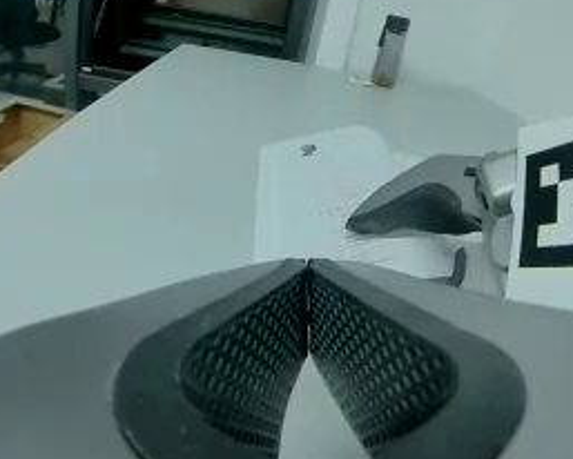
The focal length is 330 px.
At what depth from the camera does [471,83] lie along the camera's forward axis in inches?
37.41

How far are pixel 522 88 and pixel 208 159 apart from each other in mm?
928

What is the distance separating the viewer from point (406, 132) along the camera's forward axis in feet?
1.842

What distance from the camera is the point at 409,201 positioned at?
0.219m

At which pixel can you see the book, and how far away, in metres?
(315,181), 0.362 metres

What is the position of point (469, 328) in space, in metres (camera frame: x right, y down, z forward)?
(0.037, 0.023, 0.069)

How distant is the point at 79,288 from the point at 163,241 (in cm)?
7.5

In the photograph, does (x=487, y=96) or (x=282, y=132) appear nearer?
(x=282, y=132)

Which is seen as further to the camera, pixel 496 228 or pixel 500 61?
pixel 500 61

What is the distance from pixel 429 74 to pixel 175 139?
2.878 ft

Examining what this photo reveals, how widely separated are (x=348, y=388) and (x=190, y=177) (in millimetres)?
296

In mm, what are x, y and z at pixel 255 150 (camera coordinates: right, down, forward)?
(-41, -99, 425)

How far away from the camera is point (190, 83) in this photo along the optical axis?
0.579 m

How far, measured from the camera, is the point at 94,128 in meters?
0.386

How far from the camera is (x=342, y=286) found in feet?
0.324

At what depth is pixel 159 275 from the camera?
0.254 meters

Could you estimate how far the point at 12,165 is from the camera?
295 millimetres

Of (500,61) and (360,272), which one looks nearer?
(360,272)
